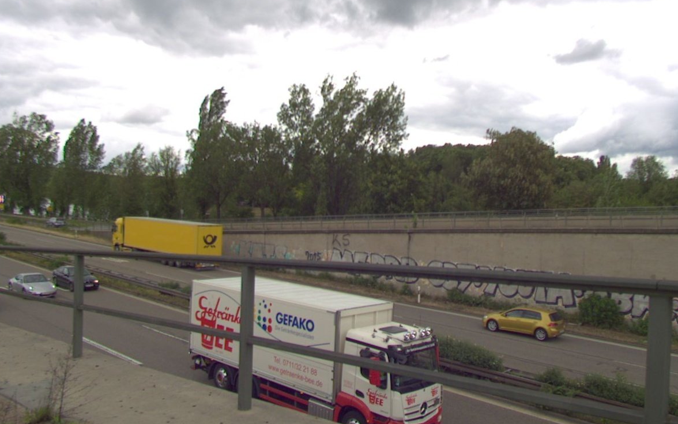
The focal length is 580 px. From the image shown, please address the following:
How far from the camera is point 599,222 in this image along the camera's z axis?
3836 centimetres

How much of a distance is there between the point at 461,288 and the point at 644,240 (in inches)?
456

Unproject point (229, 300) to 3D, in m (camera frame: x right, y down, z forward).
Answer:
(-3.60, 2.80, 18.86)

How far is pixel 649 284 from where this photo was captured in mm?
30457

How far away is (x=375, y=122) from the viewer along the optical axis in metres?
66.8

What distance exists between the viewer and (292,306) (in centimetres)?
1676

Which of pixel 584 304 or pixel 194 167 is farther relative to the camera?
pixel 194 167

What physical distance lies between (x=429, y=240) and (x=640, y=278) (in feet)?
44.2

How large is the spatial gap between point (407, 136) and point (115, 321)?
4729 centimetres

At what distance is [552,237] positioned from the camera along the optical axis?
112ft

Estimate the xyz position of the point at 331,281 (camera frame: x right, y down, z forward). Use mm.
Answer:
(-585, 5344, 45624)

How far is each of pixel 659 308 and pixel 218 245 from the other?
3289 centimetres

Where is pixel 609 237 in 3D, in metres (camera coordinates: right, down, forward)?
(14.98, 1.39, 31.82)

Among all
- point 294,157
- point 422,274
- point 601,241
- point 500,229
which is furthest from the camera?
point 294,157

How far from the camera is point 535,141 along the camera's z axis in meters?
45.8

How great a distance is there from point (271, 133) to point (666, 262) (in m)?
49.8

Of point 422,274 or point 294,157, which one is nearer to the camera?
point 422,274

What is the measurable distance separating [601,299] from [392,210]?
23.7 meters

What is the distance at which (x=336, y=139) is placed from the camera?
2508 inches

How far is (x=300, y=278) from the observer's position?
47716mm

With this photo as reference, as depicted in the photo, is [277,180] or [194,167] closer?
[277,180]

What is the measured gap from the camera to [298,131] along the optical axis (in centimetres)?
6590

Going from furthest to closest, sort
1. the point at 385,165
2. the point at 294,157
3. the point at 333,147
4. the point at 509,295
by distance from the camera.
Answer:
the point at 294,157 > the point at 333,147 > the point at 385,165 > the point at 509,295
